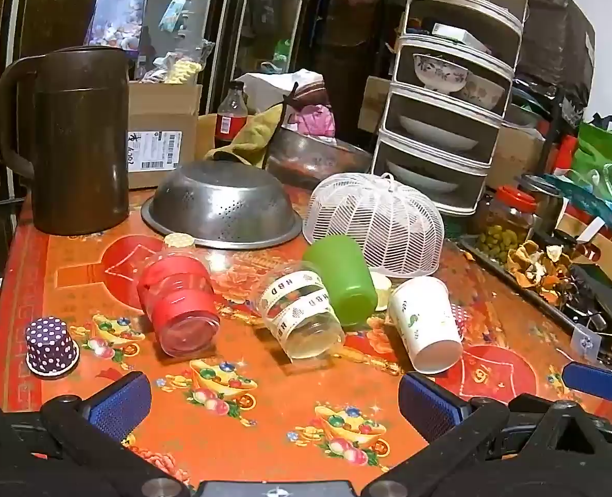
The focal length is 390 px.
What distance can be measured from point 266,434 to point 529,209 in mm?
596

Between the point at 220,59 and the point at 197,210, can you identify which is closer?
the point at 197,210

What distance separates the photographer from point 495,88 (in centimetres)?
62.0

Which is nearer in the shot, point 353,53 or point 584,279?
point 584,279

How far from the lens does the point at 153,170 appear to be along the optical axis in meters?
0.642

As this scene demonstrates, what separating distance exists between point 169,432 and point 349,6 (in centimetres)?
143.4

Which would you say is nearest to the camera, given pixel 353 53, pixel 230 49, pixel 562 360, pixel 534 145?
pixel 562 360

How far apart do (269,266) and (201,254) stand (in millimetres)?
89

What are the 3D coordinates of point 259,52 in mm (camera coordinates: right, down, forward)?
(-142, -662, 1163)

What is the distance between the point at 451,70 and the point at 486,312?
39.8 cm

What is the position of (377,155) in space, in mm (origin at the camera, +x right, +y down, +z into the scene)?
(142, -185, 741)

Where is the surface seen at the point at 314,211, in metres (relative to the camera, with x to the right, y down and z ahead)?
(0.013, -0.054, 0.562)

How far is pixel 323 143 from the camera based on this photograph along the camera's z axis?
0.768m

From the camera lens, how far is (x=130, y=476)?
0.057 m

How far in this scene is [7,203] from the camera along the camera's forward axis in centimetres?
87.5

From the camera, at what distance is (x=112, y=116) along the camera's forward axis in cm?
45.3

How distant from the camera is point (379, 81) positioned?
4.330 ft

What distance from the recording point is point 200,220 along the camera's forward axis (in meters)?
0.505

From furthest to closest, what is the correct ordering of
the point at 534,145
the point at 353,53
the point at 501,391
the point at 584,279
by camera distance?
the point at 353,53 → the point at 534,145 → the point at 584,279 → the point at 501,391

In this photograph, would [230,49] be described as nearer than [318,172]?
No

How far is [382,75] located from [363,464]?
1.440 meters

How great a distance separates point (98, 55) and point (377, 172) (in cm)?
54.8

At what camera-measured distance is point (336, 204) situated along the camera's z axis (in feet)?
1.760
